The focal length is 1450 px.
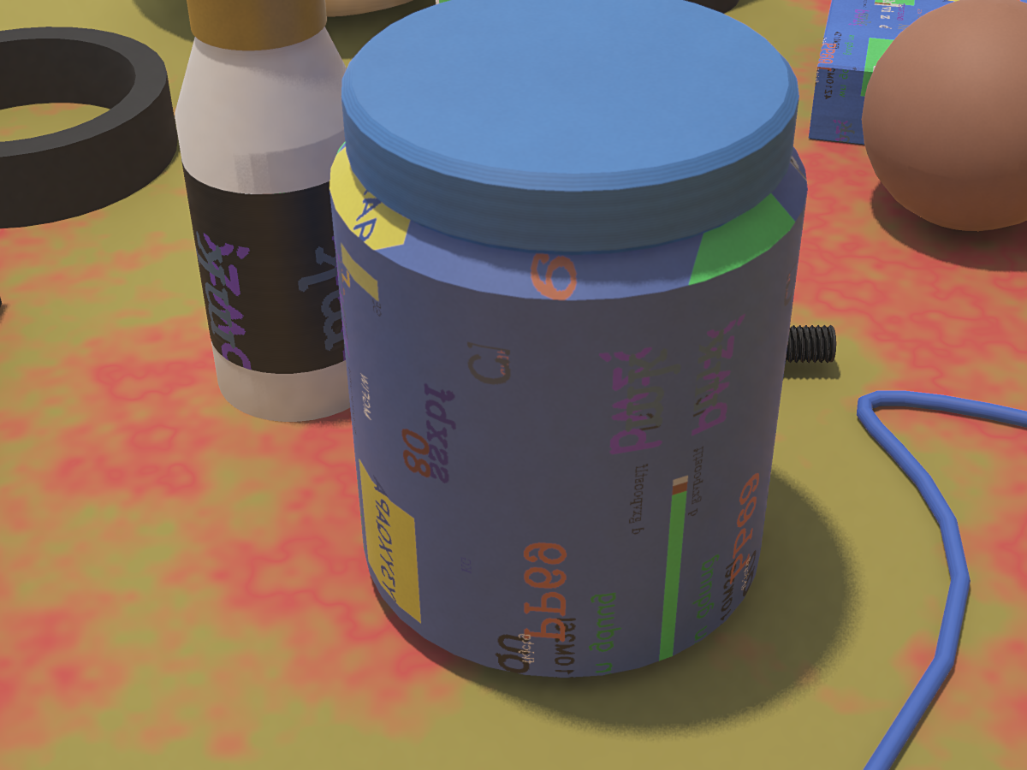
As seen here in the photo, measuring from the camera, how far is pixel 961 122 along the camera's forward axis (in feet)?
1.289

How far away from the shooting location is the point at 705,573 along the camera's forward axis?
0.930ft

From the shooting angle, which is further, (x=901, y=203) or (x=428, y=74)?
(x=901, y=203)

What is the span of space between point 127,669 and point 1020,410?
0.721 feet

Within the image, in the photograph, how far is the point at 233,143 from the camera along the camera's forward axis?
0.318m

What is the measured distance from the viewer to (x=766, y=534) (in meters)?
0.329

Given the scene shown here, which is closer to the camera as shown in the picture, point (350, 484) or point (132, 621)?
point (132, 621)

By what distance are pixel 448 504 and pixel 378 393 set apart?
2.4cm

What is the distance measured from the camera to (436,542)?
0.277m

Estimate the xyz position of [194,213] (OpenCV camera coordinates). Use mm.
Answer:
(-75, -40, 339)

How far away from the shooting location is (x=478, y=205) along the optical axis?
0.231 meters

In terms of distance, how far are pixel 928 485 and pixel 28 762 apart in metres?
0.204

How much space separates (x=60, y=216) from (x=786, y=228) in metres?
0.268

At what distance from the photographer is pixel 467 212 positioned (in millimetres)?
233

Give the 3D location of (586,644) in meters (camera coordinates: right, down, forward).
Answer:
(0.014, 0.051, 0.283)

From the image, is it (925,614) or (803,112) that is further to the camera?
(803,112)

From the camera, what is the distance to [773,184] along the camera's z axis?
0.809 ft
